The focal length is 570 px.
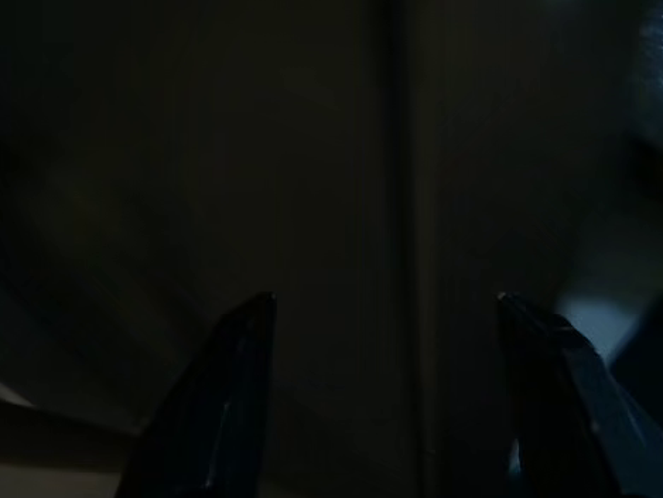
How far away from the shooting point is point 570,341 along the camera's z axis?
0.09 metres

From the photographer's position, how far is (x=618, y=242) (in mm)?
893

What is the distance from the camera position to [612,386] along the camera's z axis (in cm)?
7.7

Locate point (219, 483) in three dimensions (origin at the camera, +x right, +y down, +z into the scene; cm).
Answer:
(-1.4, 2.9, 6.9)

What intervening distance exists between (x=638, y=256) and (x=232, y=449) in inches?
37.11

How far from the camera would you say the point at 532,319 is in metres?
0.09

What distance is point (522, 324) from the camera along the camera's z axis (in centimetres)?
9.5

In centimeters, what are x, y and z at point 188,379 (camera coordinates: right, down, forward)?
(-2.1, 1.9, 8.5)

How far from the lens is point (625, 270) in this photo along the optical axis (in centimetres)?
87.2

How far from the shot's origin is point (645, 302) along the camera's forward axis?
85.1 centimetres

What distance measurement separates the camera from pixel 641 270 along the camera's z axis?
2.843 feet

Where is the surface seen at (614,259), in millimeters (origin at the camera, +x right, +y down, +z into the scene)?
(450, 17, 883)

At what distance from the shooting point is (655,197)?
0.92 meters
